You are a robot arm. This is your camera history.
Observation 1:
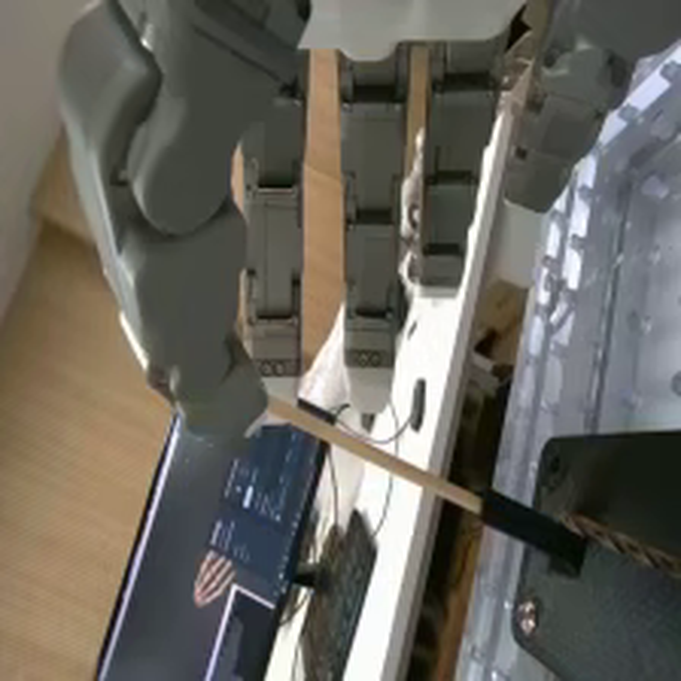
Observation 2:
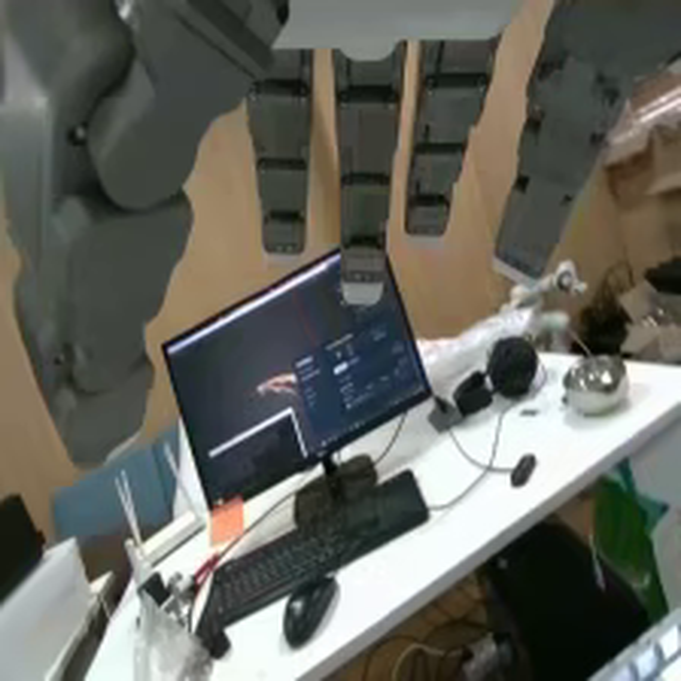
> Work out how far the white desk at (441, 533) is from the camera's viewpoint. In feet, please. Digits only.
2.3
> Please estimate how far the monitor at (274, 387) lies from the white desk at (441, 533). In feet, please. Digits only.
1.5
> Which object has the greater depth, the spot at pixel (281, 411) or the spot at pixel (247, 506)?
spot at pixel (247, 506)
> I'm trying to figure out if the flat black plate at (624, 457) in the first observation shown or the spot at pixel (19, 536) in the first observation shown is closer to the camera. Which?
flat black plate at (624, 457) in the first observation shown
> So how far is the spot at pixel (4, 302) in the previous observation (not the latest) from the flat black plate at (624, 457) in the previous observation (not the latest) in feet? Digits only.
10.0
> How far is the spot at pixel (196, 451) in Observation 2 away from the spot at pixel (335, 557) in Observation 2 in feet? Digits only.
1.3
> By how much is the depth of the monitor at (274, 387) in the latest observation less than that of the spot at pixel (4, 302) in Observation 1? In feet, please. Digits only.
4.7
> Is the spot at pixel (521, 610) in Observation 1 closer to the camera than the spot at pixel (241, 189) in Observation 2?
Yes.
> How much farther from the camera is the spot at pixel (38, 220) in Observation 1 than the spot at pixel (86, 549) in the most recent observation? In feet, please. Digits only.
1.6
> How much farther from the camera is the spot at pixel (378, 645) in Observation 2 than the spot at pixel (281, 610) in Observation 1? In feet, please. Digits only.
2.7
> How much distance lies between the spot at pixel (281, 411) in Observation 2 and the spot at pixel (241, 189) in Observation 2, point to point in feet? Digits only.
6.2
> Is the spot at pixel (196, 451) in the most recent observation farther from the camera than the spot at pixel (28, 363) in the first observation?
No.
